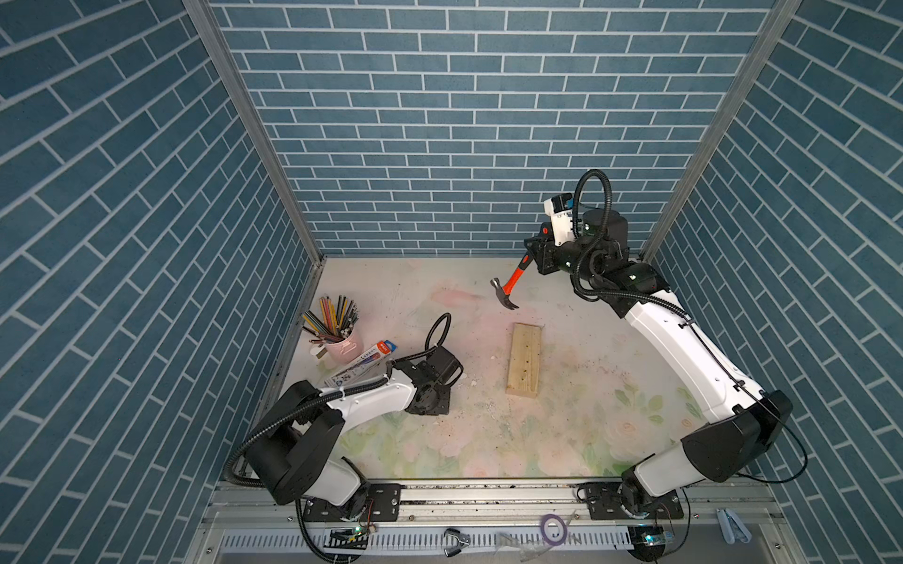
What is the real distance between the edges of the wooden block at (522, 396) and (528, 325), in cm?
20.7
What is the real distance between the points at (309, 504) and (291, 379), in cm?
32.5
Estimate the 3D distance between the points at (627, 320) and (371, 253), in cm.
97.7
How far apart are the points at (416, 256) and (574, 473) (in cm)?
83.3
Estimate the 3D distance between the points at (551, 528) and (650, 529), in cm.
21.5
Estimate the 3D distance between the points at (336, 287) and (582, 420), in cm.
84.1
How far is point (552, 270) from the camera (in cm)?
67.1
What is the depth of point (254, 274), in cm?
91.2
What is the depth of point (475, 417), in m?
0.877
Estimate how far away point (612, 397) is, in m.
0.913
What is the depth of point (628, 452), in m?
0.829
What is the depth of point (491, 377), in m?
0.945
